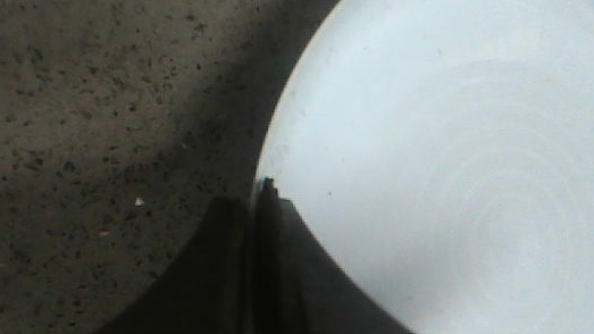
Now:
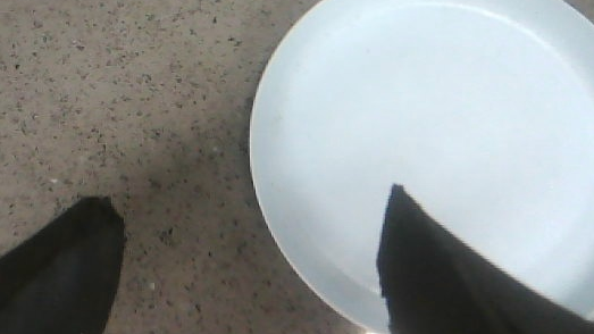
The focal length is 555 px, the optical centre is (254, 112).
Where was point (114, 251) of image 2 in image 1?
on the gripper
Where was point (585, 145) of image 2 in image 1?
out of view
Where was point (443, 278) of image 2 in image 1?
on the gripper
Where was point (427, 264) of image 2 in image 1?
on the gripper
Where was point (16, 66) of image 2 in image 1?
out of view
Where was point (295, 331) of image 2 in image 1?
out of view
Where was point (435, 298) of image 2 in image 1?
on the gripper
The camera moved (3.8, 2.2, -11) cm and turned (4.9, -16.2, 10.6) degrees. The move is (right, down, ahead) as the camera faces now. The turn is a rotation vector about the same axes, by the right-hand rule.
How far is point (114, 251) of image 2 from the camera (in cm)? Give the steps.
Same point in image 1: it moves with the camera, so can't triangulate
Depth by eye ≈ 11.2 cm
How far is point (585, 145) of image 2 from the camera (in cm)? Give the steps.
Same point in image 1: out of view, so can't triangulate
Depth by eye ≈ 26.5 cm
